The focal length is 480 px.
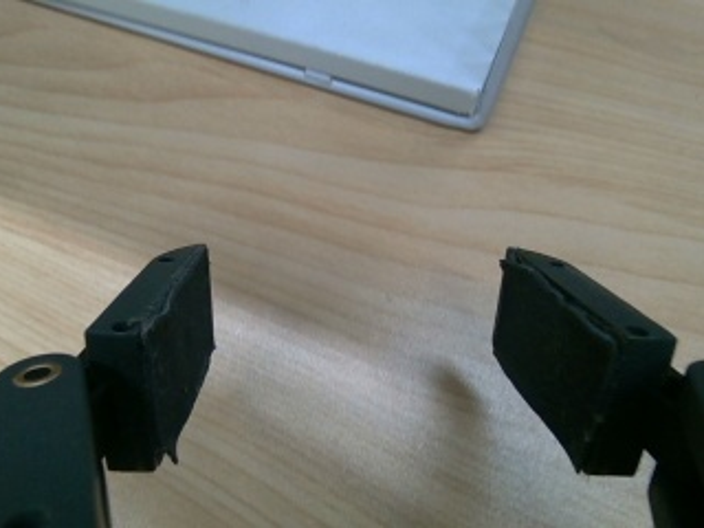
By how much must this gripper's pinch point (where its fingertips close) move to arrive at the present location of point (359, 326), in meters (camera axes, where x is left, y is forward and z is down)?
(-0.002, 0.011, 0.010)

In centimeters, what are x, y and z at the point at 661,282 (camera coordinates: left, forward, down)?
(-8.5, 13.7, 0.5)

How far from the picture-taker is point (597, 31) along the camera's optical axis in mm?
202

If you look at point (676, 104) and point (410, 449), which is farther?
point (676, 104)

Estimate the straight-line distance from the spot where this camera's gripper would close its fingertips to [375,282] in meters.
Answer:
0.019

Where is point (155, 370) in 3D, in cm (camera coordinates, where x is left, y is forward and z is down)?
(2.8, 6.6, 1.5)

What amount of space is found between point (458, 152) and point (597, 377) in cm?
10.2

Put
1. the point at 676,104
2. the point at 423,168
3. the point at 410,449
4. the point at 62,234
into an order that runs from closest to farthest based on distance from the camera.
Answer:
the point at 410,449 → the point at 62,234 → the point at 423,168 → the point at 676,104

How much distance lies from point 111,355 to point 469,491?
0.262 ft

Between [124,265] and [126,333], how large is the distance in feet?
0.237

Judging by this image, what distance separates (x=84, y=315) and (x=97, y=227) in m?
0.029

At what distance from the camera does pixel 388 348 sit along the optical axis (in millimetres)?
121

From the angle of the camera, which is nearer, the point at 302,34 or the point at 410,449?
the point at 410,449

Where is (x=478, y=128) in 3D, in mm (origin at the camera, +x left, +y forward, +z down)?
(-42, 165, -46)

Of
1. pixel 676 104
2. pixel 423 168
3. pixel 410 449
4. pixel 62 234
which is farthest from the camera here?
pixel 676 104

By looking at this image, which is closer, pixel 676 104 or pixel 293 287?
pixel 293 287

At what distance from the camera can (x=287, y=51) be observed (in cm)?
16.3

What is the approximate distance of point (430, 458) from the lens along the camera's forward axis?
10.8cm

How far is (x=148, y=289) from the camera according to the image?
77mm

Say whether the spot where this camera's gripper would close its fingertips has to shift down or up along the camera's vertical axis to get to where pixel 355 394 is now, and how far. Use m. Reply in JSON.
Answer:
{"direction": "down", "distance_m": 0.025}

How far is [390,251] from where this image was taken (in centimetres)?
13.6

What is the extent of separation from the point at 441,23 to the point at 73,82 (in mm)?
134

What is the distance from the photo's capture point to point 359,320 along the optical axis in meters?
0.125

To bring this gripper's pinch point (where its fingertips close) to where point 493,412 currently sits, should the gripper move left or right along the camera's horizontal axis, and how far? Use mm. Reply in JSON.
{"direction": "right", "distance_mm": 33}

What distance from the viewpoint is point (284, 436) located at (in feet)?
0.353

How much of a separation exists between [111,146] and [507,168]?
5.08 inches

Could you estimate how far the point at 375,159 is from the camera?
0.155 metres
